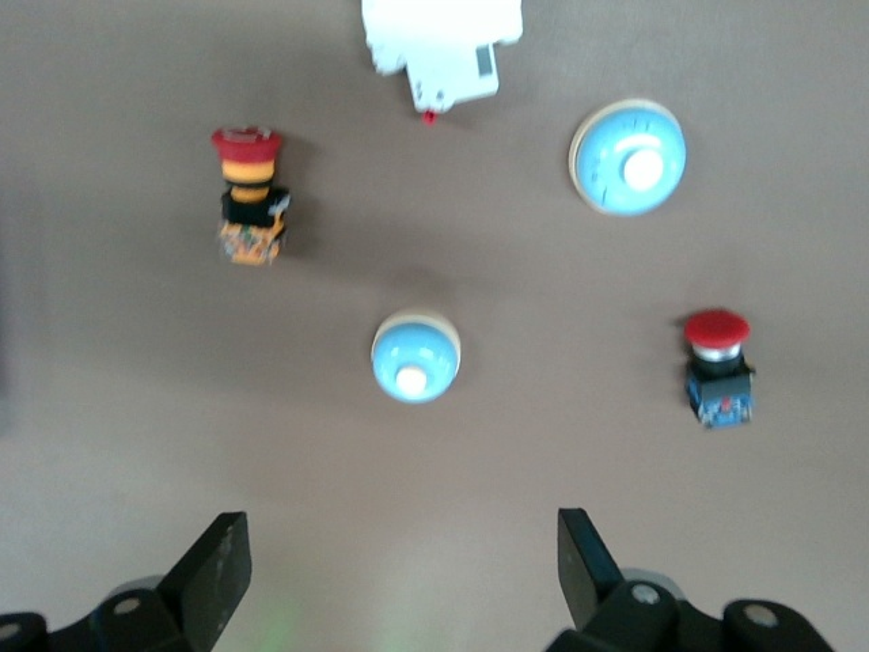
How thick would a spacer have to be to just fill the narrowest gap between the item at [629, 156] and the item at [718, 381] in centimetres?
Around 9 cm

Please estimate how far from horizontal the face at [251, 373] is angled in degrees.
Around 0 degrees

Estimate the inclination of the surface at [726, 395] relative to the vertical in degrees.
Around 89 degrees

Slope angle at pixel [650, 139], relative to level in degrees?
Around 12 degrees

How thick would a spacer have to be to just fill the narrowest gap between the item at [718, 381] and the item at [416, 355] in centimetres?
Around 15 cm

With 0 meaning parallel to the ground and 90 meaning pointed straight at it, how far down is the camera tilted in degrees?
Around 63 degrees

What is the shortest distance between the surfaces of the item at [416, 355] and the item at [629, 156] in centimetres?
Around 12 cm

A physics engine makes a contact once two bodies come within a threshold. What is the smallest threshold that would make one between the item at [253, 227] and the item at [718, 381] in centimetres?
Around 27 cm

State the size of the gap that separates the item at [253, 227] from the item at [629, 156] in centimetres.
Around 17 cm

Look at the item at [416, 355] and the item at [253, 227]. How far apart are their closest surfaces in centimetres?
Around 8 cm

